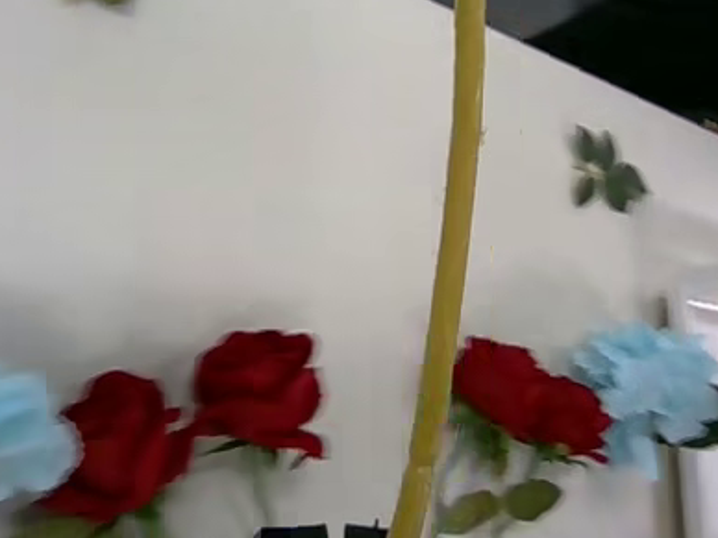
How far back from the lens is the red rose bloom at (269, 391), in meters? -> Approximately 0.433 meters.
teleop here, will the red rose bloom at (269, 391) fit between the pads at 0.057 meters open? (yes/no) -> No.
